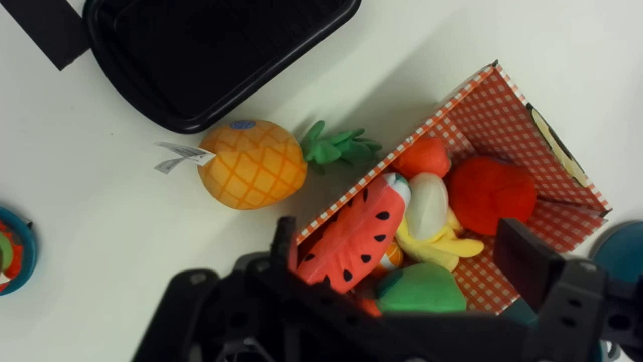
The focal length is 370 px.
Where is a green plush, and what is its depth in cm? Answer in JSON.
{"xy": [422, 288], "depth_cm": 33.0}
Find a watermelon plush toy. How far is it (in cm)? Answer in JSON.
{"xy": [356, 233], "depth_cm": 30.5}
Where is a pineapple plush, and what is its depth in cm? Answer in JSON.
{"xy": [253, 166], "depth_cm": 31.0}
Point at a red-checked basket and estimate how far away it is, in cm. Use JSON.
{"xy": [517, 126], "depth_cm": 32.9}
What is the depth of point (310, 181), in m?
0.399
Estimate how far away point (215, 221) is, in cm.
39.5
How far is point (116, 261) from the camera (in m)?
0.391
